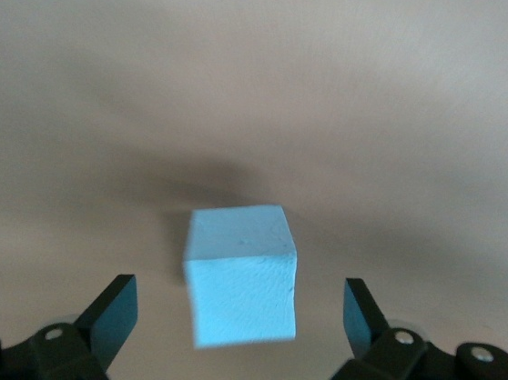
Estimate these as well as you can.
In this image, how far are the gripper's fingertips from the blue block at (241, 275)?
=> 1.8 cm
